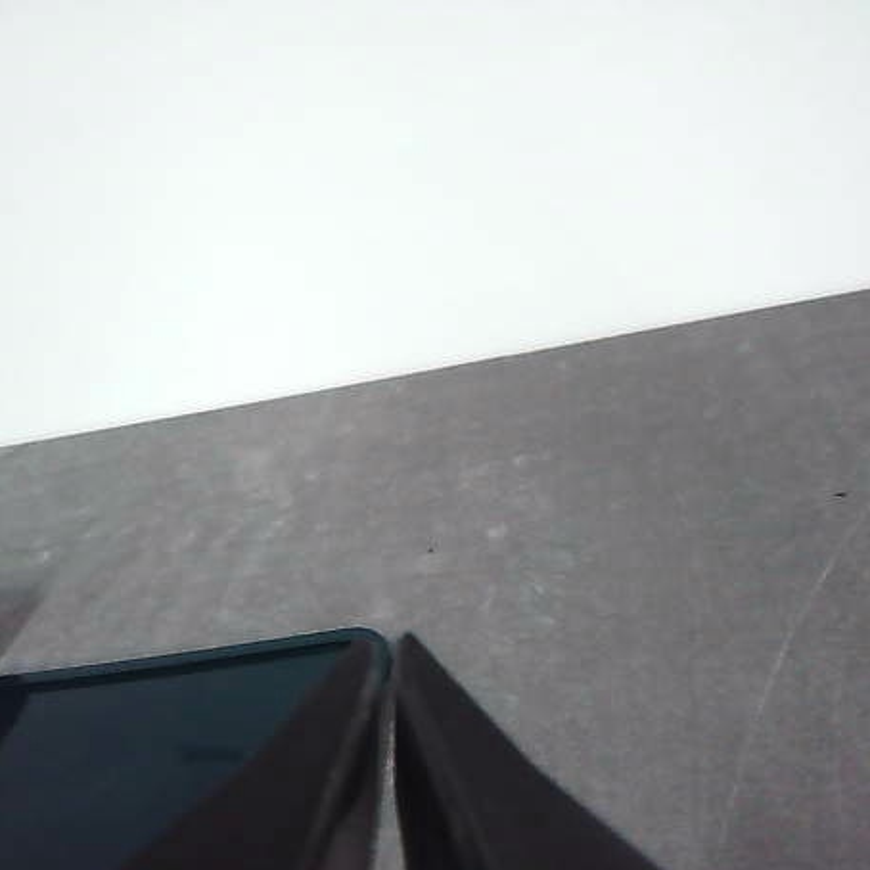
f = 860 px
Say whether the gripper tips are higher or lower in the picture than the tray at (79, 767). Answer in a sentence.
In the picture, the gripper tips appear higher than the tray at (79, 767).

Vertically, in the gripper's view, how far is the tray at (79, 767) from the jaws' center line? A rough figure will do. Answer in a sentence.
Looking through the wrist camera, the vertical separation between the gripper's forward line and the tray at (79, 767) is 22 cm down.

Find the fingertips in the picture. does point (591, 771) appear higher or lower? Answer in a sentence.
In the picture, point (591, 771) appears lower than the fingertips.

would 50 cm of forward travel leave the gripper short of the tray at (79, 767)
no

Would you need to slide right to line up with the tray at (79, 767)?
no

